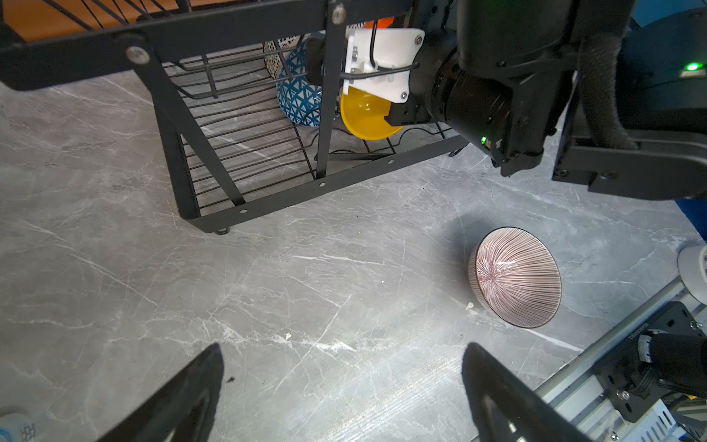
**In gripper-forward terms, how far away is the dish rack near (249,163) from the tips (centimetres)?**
The dish rack: 28.6 cm.

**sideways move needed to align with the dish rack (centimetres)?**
For the dish rack: 14.0 cm to the left.

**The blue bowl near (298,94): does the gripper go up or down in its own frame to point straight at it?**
Shift up.

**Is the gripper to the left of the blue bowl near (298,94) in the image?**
No.

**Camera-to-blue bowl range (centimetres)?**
Maybe 32.1 cm.

